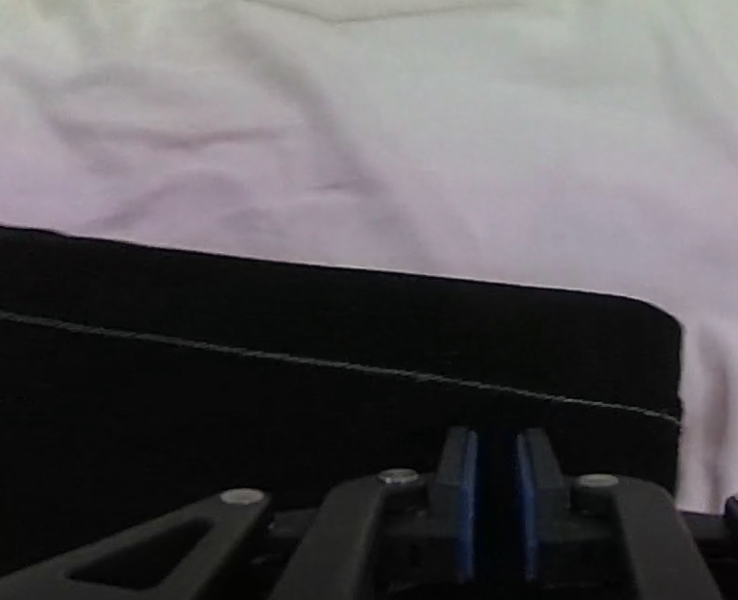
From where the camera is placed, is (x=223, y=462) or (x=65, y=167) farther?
(x=65, y=167)

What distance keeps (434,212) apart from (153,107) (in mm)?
143

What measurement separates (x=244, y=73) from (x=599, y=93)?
0.153 m

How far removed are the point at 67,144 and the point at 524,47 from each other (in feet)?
0.691

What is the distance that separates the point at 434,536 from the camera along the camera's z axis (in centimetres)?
9.3

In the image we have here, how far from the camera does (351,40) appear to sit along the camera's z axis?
1.009 feet

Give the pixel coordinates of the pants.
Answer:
[168, 386]

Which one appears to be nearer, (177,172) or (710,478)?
(710,478)

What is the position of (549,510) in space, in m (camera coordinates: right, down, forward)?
(0.024, 0.029, 0.095)

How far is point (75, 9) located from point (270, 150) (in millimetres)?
180

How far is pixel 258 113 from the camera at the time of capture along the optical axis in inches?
11.46

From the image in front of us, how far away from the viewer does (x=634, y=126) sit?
268mm

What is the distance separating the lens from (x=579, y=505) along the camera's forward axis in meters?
0.094

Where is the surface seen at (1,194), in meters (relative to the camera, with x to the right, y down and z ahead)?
(-0.171, -0.046, 0.298)

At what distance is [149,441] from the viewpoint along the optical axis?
7.00 inches

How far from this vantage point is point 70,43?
0.341 m

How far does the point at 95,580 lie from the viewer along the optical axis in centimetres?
7.7

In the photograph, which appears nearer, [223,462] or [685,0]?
[223,462]
